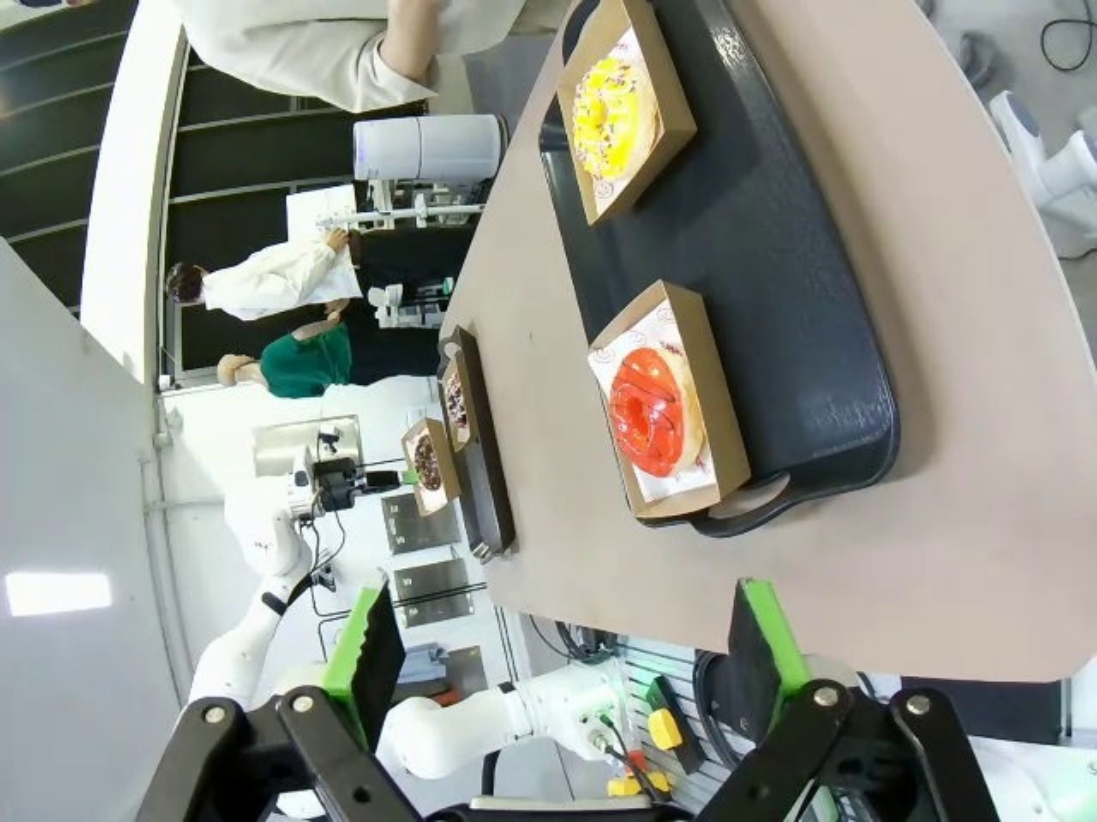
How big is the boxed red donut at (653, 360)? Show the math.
Actual span ≈ 14.8 cm
Edges: (637, 298), (696, 509)
Span in the image = √((696 − 637)² + (509 − 298)²) = 219 px
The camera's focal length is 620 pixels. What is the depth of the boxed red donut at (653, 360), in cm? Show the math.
Depth = focal length × actual span / span in the image = 620 × 14.8 / 219 = 41.9 cm
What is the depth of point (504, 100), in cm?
299.5
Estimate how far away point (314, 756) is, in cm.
7.8
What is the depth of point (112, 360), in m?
3.23
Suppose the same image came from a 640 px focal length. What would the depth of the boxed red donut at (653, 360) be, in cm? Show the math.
Depth = focal length × actual span / span in the image = 640 × 14.8 / 219 = 43.3 cm
